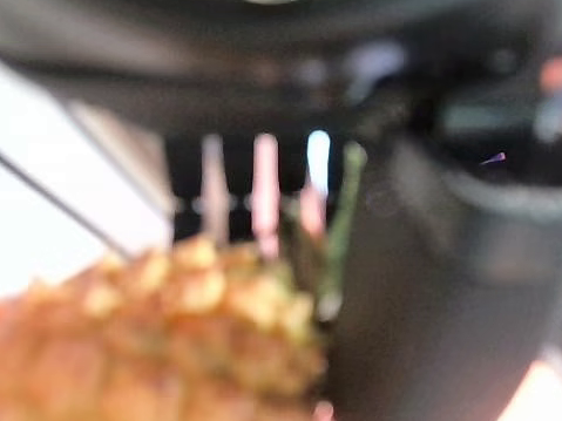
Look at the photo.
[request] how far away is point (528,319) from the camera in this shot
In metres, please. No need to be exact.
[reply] It's about 0.07 m away.
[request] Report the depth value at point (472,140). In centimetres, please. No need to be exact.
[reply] Roughly 7 cm.
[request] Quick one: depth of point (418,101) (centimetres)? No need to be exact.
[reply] Its depth is about 7 cm.
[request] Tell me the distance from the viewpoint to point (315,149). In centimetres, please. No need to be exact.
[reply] 13 cm, roughly.
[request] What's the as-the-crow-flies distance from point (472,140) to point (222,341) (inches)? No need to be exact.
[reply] I'd say 3 in.
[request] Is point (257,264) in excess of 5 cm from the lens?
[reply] yes
